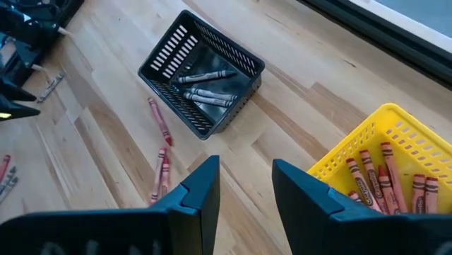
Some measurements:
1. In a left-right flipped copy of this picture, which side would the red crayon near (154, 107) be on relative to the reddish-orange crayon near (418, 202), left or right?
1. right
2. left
1
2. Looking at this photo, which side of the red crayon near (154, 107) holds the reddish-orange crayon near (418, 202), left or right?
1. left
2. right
2
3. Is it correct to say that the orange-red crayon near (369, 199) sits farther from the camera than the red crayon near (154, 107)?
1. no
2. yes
1
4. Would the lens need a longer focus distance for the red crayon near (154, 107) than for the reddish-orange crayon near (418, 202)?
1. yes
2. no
1
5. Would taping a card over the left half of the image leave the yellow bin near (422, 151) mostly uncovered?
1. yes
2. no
1
